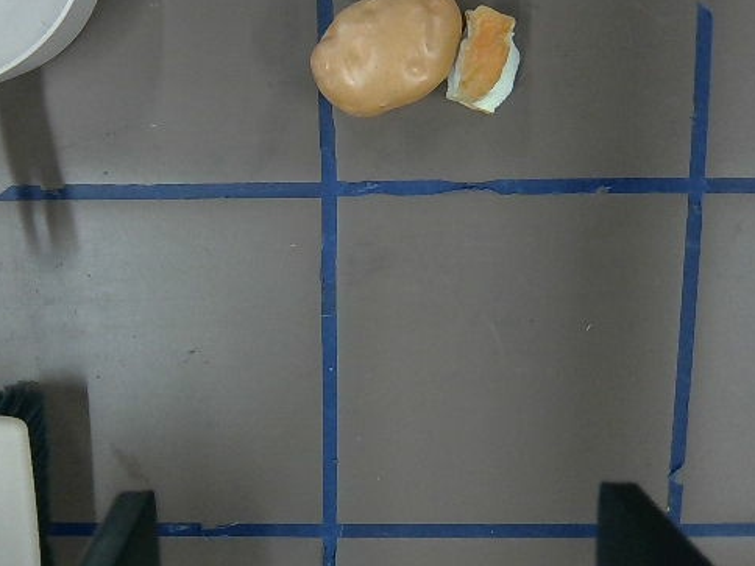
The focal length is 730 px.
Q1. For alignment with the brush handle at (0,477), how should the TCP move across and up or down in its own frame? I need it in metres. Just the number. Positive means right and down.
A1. (-0.210, 0.120)

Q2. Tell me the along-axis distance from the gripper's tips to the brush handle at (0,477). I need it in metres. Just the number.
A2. 0.278

